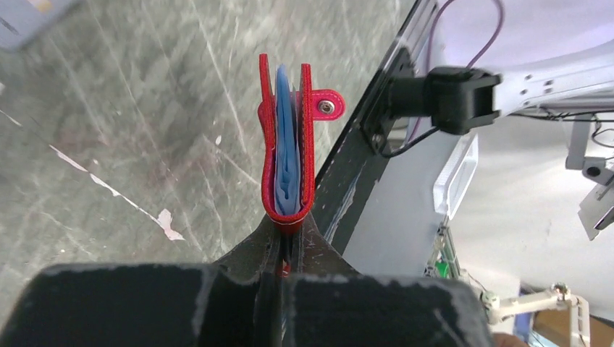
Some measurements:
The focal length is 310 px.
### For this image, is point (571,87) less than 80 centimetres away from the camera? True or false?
True.

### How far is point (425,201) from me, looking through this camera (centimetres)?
It's 71.7 centimetres away.

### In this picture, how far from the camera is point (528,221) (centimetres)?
The depth is 142.9 centimetres.

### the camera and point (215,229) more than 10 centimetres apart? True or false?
True.

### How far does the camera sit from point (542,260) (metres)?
Its depth is about 1.670 metres.

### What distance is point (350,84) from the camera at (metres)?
0.428 metres, roughly.

